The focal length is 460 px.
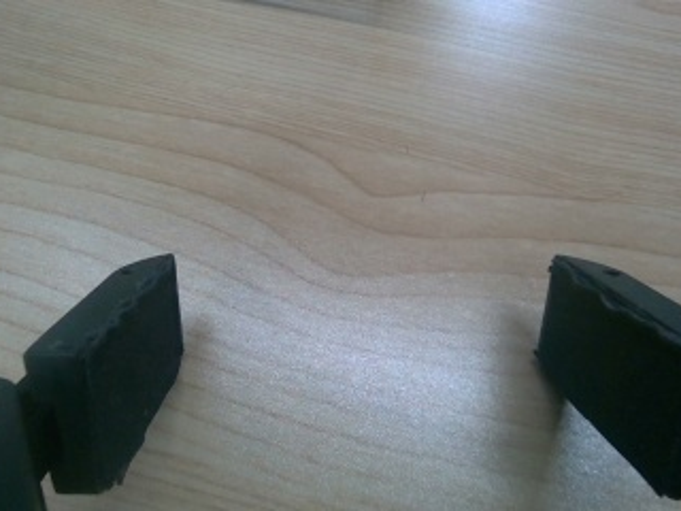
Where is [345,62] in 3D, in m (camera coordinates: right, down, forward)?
(0.002, -0.060, 0.143)

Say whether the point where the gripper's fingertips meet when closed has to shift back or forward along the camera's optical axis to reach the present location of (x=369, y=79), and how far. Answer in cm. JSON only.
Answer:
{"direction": "forward", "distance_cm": 2.8}

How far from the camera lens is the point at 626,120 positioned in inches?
5.35

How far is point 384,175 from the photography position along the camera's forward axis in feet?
0.404

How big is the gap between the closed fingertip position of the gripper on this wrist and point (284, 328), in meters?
0.022

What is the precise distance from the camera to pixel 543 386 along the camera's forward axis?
3.88 inches

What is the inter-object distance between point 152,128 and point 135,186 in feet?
0.066

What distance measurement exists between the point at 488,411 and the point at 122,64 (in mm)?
141

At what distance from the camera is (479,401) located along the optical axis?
3.78 inches

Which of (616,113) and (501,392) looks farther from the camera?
(616,113)

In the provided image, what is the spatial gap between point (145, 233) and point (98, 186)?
0.021 m

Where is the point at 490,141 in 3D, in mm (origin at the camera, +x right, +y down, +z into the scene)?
(42, -32, 130)

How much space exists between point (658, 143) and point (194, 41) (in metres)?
0.142

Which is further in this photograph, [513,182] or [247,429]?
[513,182]

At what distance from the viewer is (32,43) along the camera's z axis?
14.4cm

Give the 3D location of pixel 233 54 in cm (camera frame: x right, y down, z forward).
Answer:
(-3.4, -6.3, 14.4)

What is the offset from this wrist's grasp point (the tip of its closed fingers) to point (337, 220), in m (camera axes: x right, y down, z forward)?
(-0.005, -0.015, 0.003)

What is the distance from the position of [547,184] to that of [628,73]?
55 mm

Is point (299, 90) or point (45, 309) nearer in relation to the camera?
point (45, 309)

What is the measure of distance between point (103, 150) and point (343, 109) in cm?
6.8

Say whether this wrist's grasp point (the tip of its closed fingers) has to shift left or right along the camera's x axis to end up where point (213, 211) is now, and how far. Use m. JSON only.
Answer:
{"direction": "left", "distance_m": 0.036}

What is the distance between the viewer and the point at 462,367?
99mm

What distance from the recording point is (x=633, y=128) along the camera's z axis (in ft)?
0.441

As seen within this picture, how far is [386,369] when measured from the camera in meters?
0.098

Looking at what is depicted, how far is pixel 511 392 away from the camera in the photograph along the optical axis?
97 mm
